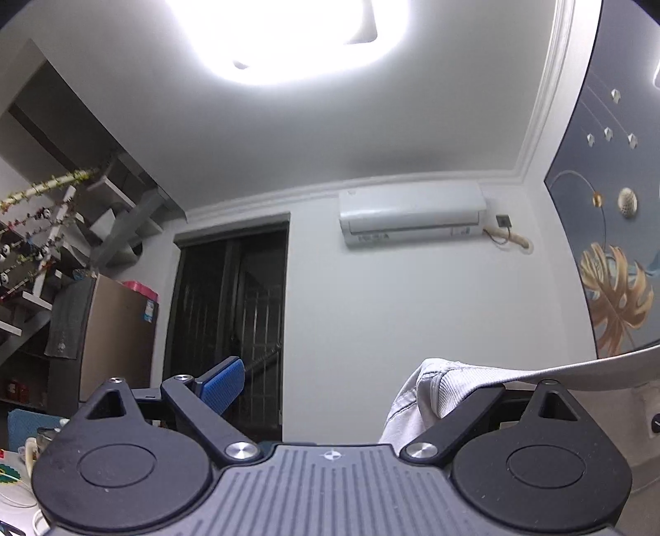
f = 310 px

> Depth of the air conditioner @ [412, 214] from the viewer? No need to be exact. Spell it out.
one hundred forty-nine centimetres
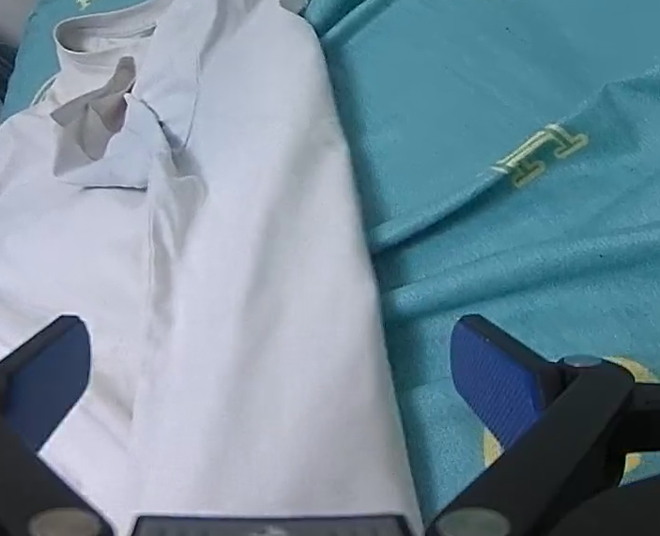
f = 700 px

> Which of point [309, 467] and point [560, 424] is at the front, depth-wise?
point [560, 424]
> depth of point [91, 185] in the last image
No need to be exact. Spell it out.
forty-eight centimetres
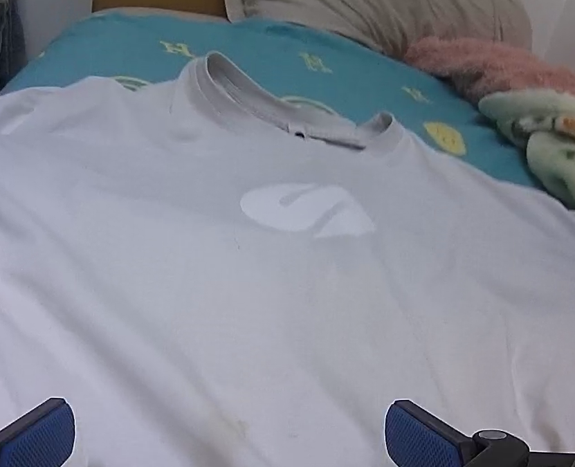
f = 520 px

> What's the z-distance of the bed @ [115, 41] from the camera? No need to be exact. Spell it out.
sixty-four centimetres
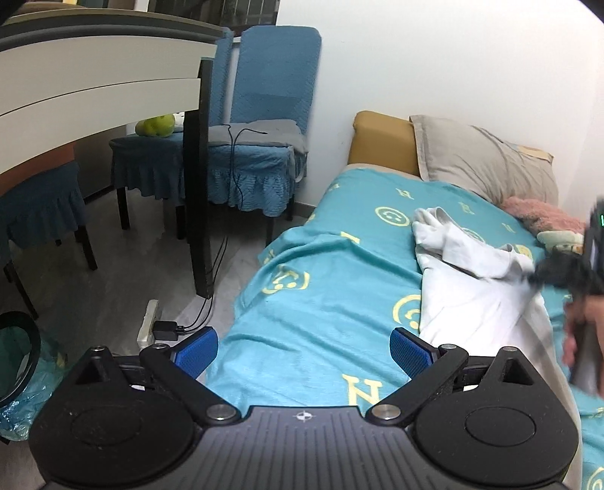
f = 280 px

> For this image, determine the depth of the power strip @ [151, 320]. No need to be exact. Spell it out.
sixty-seven centimetres
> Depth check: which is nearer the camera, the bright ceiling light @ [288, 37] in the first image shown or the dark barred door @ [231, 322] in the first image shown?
the bright ceiling light
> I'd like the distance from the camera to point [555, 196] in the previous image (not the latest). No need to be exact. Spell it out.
sixty-one centimetres
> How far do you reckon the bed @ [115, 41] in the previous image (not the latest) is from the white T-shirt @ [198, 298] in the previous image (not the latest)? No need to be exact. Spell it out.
fifty-one centimetres
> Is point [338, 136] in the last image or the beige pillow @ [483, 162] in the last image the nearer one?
the beige pillow @ [483, 162] in the last image
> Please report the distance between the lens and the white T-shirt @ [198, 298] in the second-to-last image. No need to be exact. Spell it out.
twenty-six centimetres
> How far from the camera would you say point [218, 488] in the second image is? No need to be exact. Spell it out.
twenty-nine centimetres
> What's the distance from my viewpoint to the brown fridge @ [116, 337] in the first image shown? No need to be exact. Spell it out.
one hundred fifty-three centimetres
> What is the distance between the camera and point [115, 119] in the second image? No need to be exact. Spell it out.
fifty centimetres
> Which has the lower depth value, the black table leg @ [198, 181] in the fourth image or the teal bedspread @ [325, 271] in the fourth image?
the teal bedspread
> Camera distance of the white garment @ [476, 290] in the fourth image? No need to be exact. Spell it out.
thirty-five centimetres
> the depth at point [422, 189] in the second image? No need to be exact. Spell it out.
thirty-five centimetres
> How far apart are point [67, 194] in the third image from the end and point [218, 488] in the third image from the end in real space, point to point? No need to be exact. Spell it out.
thirty centimetres
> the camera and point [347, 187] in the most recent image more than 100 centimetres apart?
nope
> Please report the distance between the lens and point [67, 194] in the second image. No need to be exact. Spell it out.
fifty centimetres
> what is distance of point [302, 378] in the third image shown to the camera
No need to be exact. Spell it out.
twenty-four centimetres
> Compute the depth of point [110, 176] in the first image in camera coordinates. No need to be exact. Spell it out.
one hundred seventy-three centimetres
